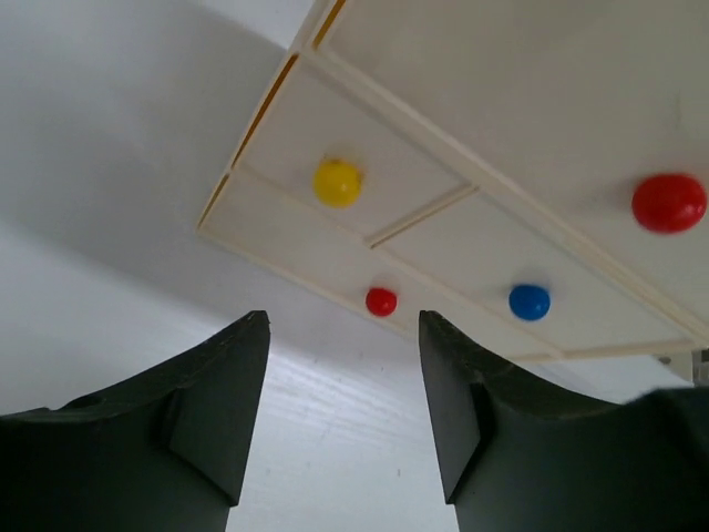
**Of the small red knob located at column 382, row 300 or the larger red knob located at column 667, row 202, which would a left-moving sweep hit last?
1) the small red knob
2) the larger red knob**
1)

**Pushing it away from the image centre, which direction does the larger red knob located at column 667, row 202 go: left or right?
1) right
2) left**
1)

**With x increasing to the right across the image, is the x-coordinate of the yellow knob located at column 338, row 183 greater than that of the blue knob located at column 528, row 300?
1) yes
2) no**
2)

**If a level laser beam moves upward across the image from its bottom, which of the yellow knob located at column 338, row 183 or the blue knob located at column 528, row 300 does it cross first?
1) the yellow knob
2) the blue knob**
2)

**Reading the image from right to left, which do you come to first, the blue knob located at column 528, row 300 or the small red knob located at column 382, row 300?
1) the blue knob
2) the small red knob**
1)

